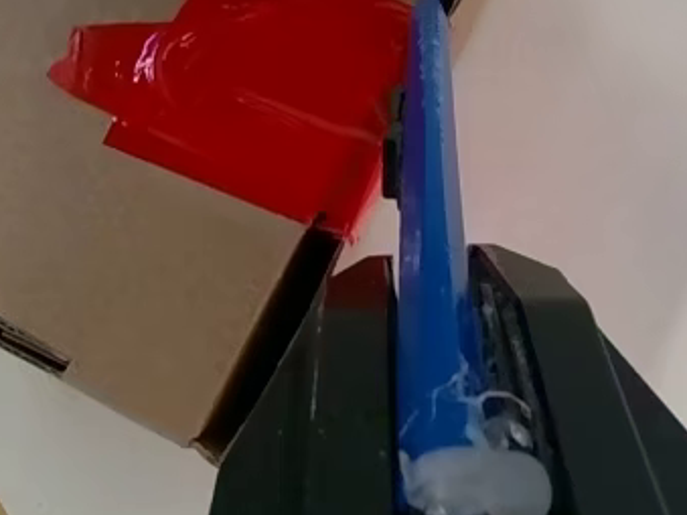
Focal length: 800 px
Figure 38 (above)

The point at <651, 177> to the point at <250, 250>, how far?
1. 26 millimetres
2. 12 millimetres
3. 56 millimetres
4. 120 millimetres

4.

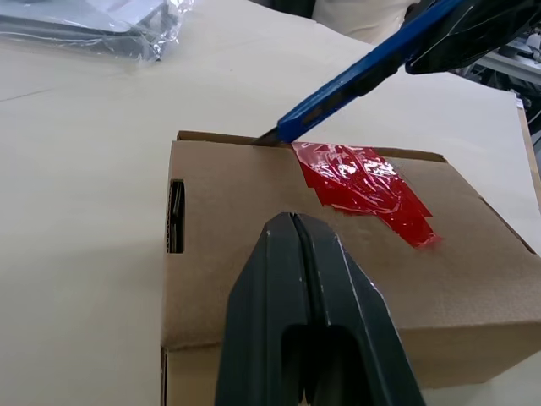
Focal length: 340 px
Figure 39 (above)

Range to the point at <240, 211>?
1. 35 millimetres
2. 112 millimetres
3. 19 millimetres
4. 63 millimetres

2.

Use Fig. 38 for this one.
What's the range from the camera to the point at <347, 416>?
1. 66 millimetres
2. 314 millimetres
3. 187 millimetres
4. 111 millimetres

1.

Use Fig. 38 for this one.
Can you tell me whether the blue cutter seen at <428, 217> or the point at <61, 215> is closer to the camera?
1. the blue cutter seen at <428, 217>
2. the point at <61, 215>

1.

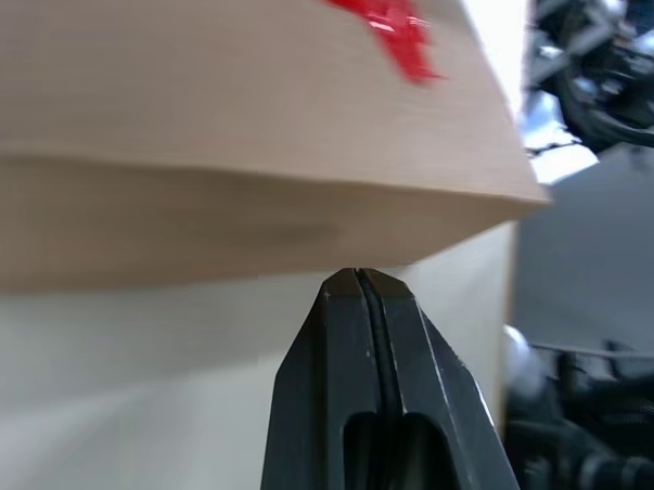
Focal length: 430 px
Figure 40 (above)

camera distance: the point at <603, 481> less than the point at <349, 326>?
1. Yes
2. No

2.

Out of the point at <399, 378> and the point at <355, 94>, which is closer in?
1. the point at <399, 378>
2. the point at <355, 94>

1.

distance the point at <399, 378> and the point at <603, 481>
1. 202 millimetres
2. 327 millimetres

2.

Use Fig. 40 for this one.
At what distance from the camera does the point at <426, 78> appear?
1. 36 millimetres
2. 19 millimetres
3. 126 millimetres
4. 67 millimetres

3.

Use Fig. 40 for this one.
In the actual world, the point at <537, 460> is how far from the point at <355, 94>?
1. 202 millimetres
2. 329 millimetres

2.

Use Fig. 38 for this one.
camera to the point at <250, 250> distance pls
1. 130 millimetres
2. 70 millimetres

1.

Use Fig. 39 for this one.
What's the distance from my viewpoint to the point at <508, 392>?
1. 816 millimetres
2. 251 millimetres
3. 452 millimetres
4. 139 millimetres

4.

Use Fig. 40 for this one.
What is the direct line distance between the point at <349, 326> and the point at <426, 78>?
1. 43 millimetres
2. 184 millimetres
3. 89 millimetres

3.

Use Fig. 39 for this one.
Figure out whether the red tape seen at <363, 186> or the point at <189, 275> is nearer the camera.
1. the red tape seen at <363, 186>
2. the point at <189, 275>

2.

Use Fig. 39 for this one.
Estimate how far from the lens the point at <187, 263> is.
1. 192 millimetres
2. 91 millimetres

2.

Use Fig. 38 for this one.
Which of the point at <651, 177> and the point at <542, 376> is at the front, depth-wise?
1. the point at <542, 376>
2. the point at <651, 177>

1.

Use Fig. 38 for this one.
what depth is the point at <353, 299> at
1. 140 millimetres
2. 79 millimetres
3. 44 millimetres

2.

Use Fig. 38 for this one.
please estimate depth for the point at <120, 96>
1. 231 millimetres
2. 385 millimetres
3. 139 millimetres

3.

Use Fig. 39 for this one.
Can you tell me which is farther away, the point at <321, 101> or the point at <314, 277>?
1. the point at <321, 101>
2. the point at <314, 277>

1.

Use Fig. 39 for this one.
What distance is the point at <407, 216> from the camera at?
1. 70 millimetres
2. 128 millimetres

2.

